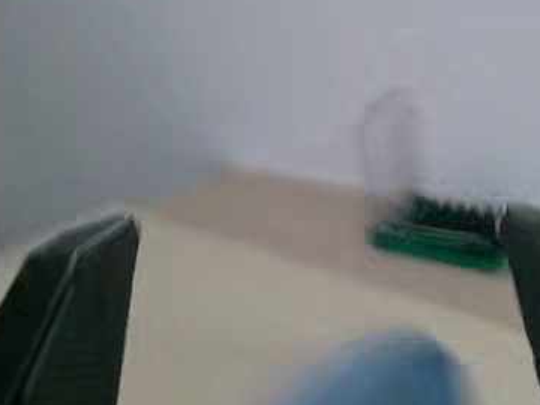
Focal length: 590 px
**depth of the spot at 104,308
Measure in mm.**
Depth: 80 millimetres.

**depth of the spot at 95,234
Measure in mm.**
Depth: 85 millimetres.

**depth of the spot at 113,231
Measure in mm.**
Depth: 89 millimetres.

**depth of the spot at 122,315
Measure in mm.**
Depth: 89 millimetres.

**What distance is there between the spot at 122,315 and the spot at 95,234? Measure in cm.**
~1.4 centimetres

